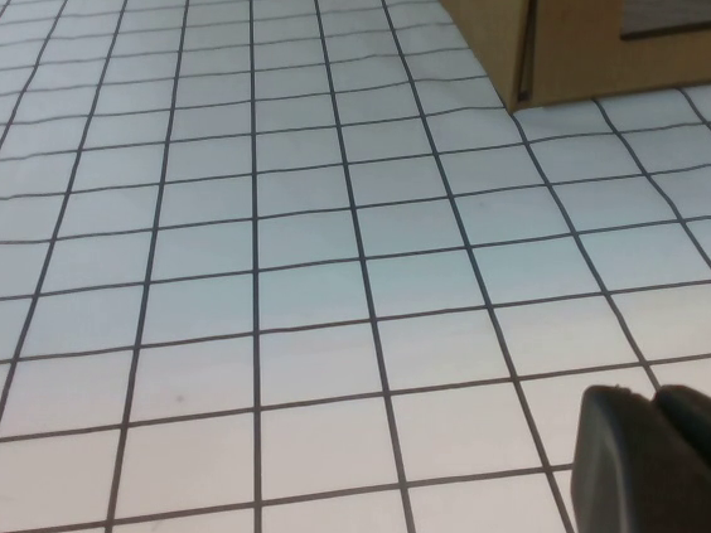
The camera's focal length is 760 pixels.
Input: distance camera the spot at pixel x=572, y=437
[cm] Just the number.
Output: 22.2
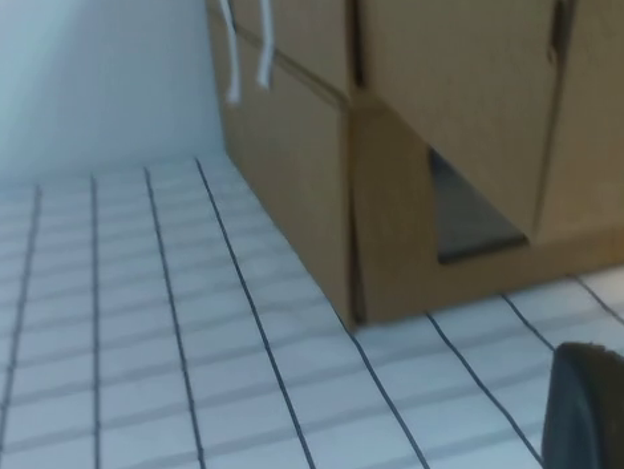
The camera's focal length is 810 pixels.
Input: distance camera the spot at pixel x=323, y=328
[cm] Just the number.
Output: 40.5
